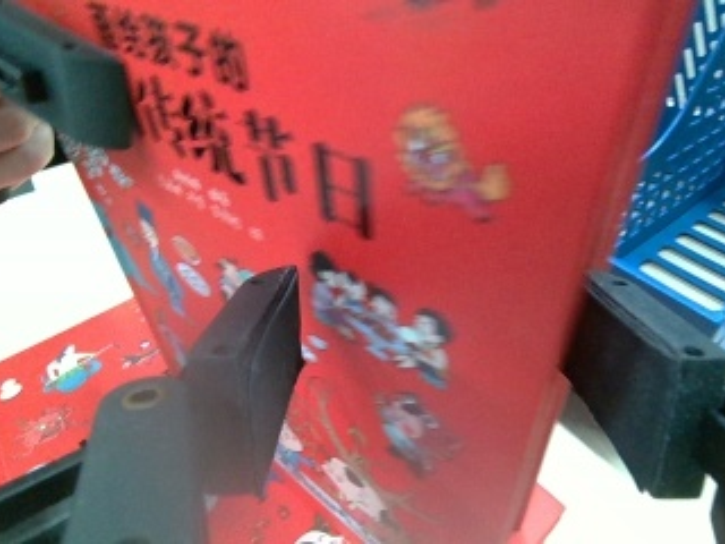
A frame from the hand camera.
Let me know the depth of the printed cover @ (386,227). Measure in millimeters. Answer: 91
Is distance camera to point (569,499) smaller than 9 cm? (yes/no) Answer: No.
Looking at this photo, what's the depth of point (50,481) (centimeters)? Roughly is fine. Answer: 7
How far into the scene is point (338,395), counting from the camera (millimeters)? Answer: 144
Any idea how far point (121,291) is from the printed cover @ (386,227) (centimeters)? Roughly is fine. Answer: 30
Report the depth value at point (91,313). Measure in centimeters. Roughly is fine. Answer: 33
